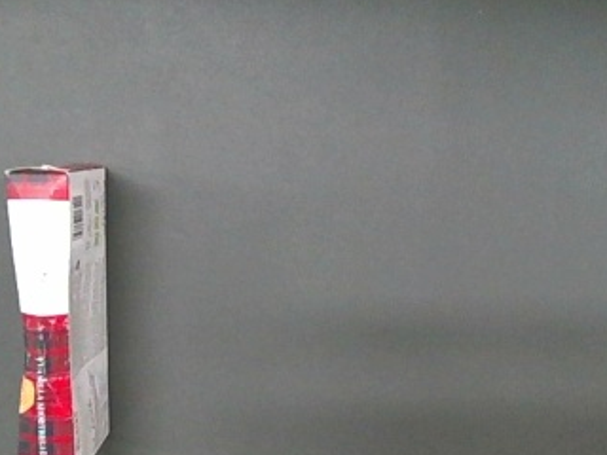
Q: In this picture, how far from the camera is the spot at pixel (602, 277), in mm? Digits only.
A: 540
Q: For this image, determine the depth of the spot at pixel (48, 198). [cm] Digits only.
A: 42
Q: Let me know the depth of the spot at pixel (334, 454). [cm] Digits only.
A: 55
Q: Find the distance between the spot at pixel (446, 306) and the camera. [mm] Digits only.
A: 538
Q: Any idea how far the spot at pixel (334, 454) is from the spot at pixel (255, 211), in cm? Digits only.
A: 19
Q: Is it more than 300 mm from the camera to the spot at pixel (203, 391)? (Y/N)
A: Y
